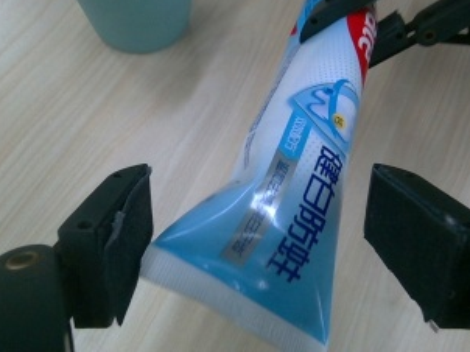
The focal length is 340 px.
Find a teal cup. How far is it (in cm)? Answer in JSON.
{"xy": [137, 8], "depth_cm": 19.0}
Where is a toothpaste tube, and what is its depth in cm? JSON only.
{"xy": [243, 254], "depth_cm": 9.0}
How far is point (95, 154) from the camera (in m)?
0.21
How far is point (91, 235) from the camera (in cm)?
6.6
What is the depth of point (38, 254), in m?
0.07
